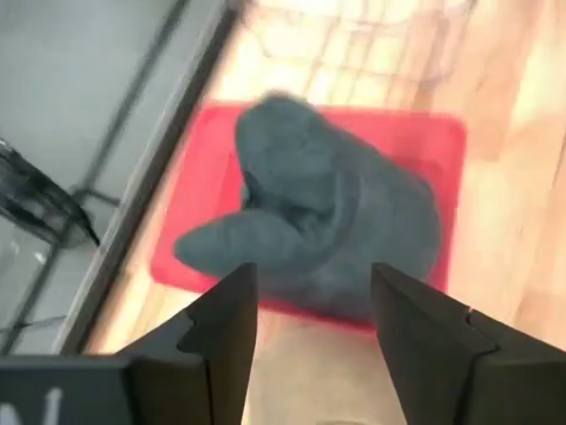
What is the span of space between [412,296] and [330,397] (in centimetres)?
29.6

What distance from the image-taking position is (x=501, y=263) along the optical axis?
0.330 m

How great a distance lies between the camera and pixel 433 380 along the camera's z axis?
7.1cm

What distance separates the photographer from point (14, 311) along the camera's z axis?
1.519 metres

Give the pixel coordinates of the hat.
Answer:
(313, 224)

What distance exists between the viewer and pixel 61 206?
1277 mm

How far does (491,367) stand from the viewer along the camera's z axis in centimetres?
5.5

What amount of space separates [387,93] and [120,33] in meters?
1.932

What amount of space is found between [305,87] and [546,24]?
0.249 meters

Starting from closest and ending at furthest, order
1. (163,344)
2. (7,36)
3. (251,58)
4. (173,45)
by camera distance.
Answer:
(163,344), (251,58), (173,45), (7,36)

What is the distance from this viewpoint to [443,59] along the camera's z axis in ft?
1.318

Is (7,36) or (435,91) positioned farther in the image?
(7,36)

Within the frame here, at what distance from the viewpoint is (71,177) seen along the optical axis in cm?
172.6

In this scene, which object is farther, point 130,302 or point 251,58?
point 251,58

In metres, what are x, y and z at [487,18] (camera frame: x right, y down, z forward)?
(0.216, -0.204, 0.401)

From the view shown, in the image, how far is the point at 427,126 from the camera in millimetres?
357

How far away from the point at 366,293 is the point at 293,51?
1.017 feet

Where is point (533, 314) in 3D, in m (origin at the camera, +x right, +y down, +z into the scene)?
(0.207, 0.084, 0.313)
